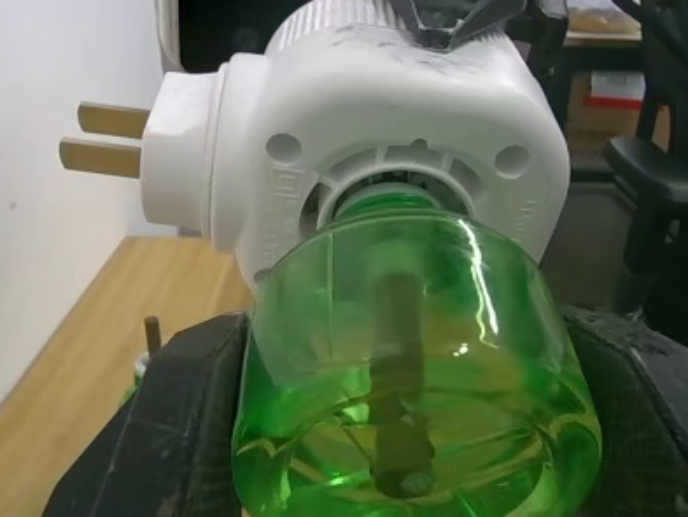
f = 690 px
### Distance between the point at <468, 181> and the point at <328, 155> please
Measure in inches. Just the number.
0.9

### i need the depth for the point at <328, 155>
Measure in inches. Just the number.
4.1

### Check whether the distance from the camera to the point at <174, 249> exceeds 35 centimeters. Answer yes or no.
Yes.

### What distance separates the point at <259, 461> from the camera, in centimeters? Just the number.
7.3

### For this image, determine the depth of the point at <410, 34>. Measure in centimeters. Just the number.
11.0

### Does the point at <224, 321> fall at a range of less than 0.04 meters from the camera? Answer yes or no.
No.

